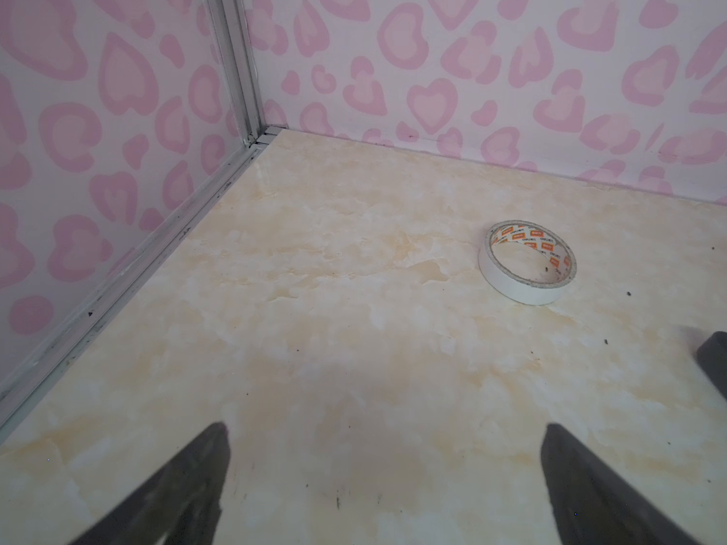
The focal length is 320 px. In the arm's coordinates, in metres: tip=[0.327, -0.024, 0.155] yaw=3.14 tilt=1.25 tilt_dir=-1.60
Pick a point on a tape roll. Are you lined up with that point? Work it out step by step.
Tape roll: pixel (533, 292)
Going straight down, the gripper lands at: (362, 529)
Gap right in the picture: about 0.156 m
Gap up in the picture: about 0.160 m
Picture right, in the arm's axes = (cos(yaw), sin(yaw)) = (cos(3.14), sin(3.14)) = (-1.000, 0.002)
Picture up, in the arm's axes = (-sin(yaw), cos(yaw)) = (-0.002, -1.000)
Move = gap right * picture right + gap up * picture up = 0.156 * (-1.000, 0.002) + 0.160 * (-0.002, -1.000) = (-0.156, -0.160) m
New position = tip + move = (0.327, -0.024) + (-0.156, -0.160) = (0.171, -0.184) m
Length of the move = sqrt((-0.156)^2 + (-0.160)^2) = 0.223 m
Lined up (within 0.02 m)? 0.223 >= 0.02, so no
